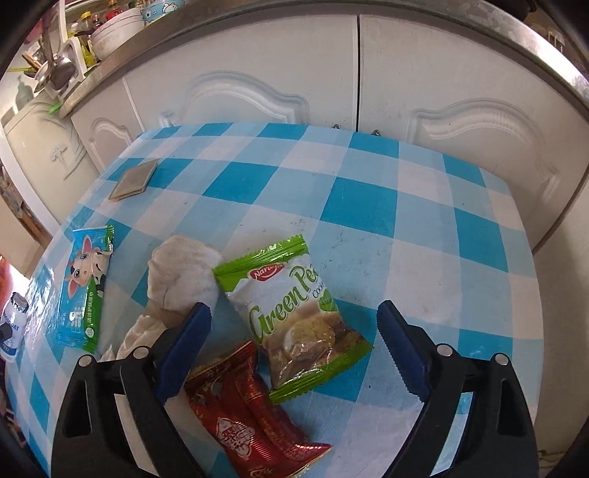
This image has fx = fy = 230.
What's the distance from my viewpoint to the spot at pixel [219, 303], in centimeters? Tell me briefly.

Roughly 13.3 centimeters from the viewpoint.

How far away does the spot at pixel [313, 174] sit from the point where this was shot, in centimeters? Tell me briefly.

Roughly 20.1 centimeters.

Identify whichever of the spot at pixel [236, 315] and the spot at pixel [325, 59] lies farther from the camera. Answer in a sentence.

I'd go with the spot at pixel [325, 59].

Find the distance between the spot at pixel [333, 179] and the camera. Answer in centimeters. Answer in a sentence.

The camera is 19.5 centimeters from the spot at pixel [333, 179].

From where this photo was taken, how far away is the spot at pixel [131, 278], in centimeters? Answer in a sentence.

It's about 14.7 centimeters away.

